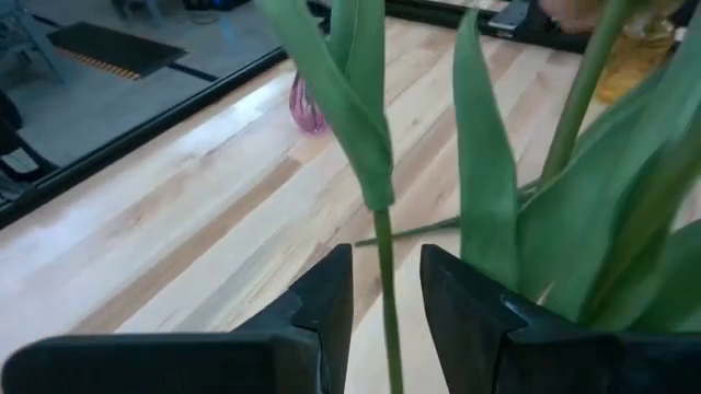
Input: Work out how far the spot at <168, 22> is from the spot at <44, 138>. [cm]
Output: Approx. 168.0 centimetres.
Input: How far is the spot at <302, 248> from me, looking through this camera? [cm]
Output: Approx. 36.4 centimetres.
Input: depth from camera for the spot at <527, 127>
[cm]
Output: Approx. 47.7 centimetres.
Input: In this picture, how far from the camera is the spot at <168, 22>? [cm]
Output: Approx. 317.6 centimetres.
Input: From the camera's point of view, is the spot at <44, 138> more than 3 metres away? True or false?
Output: False.
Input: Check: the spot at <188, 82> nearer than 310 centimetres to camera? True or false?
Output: True.
